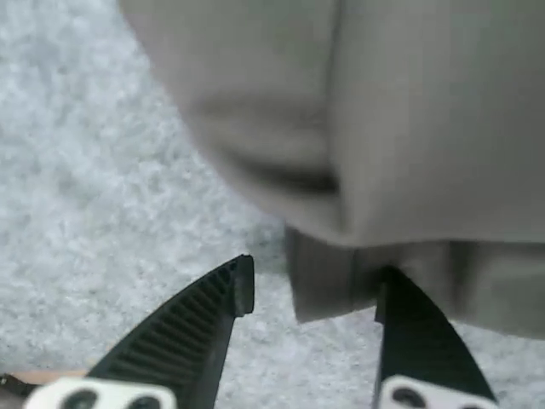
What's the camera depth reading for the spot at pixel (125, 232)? 12.6cm
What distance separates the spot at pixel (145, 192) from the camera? 11.6cm
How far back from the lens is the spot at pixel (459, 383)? 7.6cm
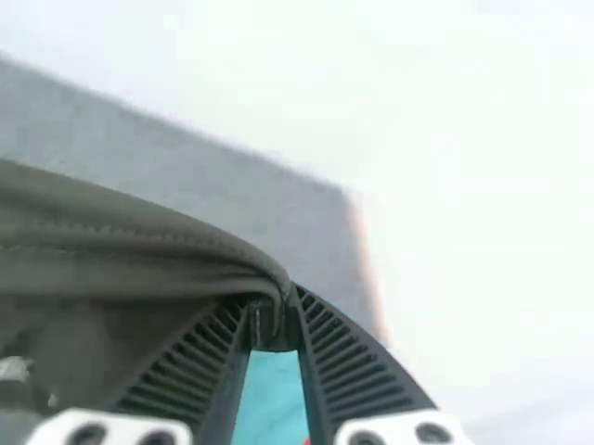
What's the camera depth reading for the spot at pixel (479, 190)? 53.2cm
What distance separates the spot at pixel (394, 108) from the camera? 56.0cm
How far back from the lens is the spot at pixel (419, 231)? 59.6cm
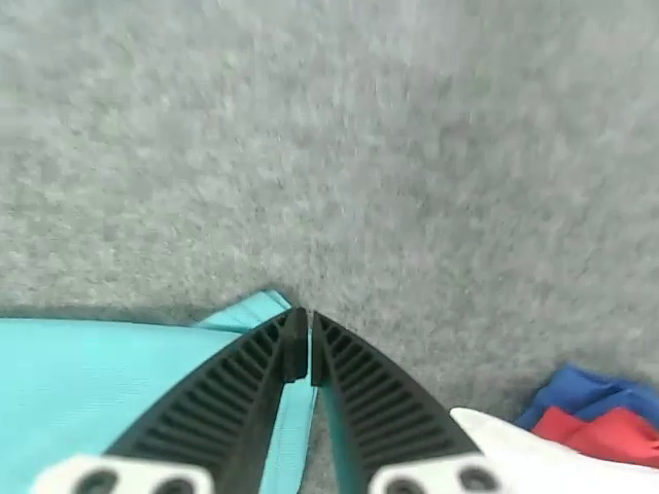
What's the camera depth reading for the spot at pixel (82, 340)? 22.9cm
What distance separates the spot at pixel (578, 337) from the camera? 25.1cm
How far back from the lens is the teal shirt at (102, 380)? 22.9cm
